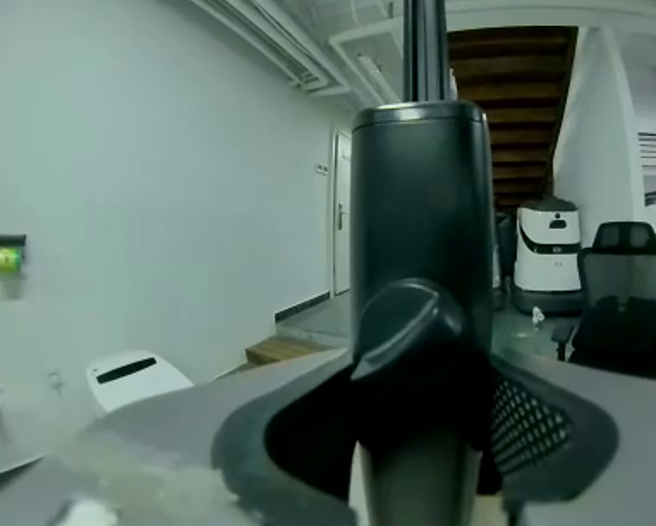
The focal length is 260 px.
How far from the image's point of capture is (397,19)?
1240mm

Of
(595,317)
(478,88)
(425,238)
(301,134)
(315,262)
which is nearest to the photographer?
(425,238)

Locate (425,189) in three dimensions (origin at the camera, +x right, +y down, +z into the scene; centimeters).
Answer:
(2.7, -2.1, 6.8)

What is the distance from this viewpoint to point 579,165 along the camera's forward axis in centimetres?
150.5

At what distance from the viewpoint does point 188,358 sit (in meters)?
1.657

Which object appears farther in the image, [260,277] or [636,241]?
[260,277]

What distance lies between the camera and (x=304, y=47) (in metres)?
1.608

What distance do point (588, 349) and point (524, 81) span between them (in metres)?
2.245

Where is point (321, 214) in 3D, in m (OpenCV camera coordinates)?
(-0.076, -0.528, 2.845)

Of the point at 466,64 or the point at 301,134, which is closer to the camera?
the point at 466,64

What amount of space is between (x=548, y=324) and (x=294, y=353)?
1.982 metres

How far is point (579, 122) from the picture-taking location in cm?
136.7

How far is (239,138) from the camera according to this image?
6.054 feet

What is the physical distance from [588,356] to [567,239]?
1193mm

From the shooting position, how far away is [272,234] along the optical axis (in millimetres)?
2258

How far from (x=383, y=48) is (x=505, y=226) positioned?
2.157 metres

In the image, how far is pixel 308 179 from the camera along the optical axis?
2606 mm

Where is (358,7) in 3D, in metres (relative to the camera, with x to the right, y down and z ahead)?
(0.097, -1.934, 1.423)

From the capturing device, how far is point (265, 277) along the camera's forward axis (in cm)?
222.8

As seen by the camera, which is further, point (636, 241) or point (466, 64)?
point (466, 64)

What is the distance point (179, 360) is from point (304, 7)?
2.620m

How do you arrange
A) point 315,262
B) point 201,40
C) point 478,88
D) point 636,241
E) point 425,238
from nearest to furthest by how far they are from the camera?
point 425,238 < point 636,241 < point 201,40 < point 478,88 < point 315,262

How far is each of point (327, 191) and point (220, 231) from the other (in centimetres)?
141.3
